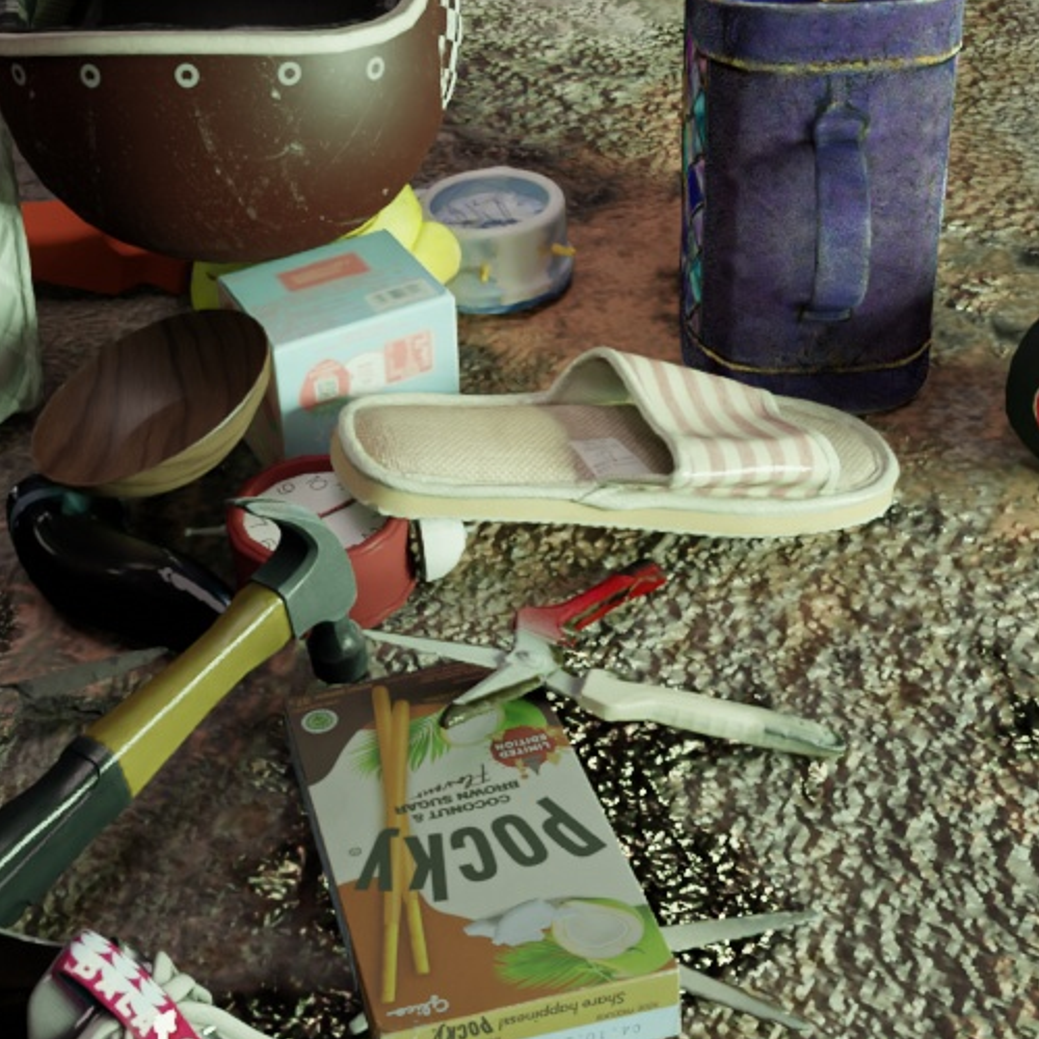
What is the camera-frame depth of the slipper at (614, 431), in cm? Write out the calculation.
Opposite edges: (334, 424), (897, 456)
Actual span across the view ≈ 25.4 cm
Span in the image = √((897 − 334)² + (456 − 424)²) = 564 px
Focal length ≈ 1910 px
Distance = focal length × actual span ÷ span in the image = 1910 × 25.4 ÷ 564 = 86.0 cm
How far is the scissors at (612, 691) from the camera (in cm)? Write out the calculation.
Opposite edges: (369, 633), (843, 752)
Actual span across the view ≈ 19.6 cm
Span in the image = √((843 − 369)² + (752 − 633)²) = 489 px
Distance = focal length × actual span ÷ span in the image = 1910 × 19.6 ÷ 489 = 76.6 cm
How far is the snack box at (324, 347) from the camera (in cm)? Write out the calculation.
Opposite edges: (249, 435), (460, 372)
Actual span across the view ≈ 10.7 cm
Span in the image = √((460 − 249)² + (435 − 372)²) = 220 px
Distance = focal length × actual span ÷ span in the image = 1910 × 10.7 ÷ 220 = 92.9 cm
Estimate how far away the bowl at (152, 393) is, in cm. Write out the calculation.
Opposite edges: (36, 468), (270, 350)
Actual span across the view ≈ 11.8 cm
Span in the image = √((270 − 36)² + (468 − 350)²) = 262 px
Distance = focal length × actual span ÷ span in the image = 1910 × 11.8 ÷ 262 = 86.0 cm
